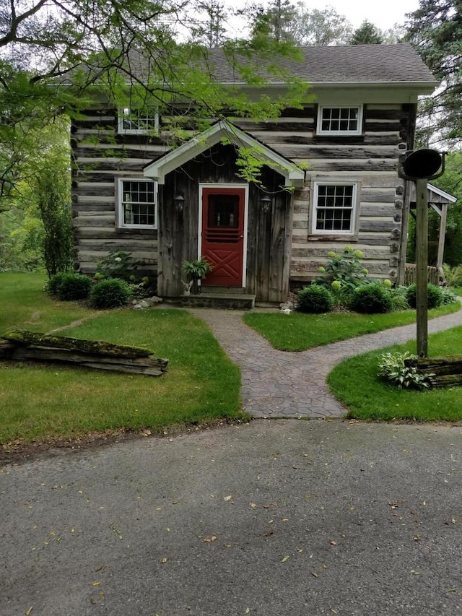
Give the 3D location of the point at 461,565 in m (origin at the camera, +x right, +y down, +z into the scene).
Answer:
(1.34, 1.50, 2.41)

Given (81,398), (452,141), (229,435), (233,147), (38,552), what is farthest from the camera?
(452,141)

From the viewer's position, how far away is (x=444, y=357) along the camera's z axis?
5.46 meters

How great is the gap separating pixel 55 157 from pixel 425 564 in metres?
10.9

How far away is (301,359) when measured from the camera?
657 cm

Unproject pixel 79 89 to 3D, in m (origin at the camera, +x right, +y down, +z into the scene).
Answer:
(-2.14, -3.10, 5.87)

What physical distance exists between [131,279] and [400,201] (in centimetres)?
793

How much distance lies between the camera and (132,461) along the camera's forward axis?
11.8 ft

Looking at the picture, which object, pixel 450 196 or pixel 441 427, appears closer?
pixel 441 427

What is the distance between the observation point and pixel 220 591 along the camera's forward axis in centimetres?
222

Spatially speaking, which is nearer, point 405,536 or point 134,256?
point 405,536

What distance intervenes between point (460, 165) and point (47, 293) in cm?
2181

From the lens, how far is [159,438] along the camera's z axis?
4.04m

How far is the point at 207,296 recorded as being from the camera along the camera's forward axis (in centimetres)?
1039

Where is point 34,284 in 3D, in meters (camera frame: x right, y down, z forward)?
(-7.21, -0.87, 15.20)

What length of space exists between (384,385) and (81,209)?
10.5 meters

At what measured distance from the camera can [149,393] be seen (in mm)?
5016

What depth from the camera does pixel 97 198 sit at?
1250 centimetres

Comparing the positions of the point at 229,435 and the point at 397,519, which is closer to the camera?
the point at 397,519

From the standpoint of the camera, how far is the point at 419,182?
5418mm

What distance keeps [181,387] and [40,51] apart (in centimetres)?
534

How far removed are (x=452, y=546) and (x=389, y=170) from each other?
1099 centimetres

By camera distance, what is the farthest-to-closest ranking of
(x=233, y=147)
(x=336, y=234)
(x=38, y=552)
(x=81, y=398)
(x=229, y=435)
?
(x=336, y=234) > (x=233, y=147) > (x=81, y=398) > (x=229, y=435) > (x=38, y=552)
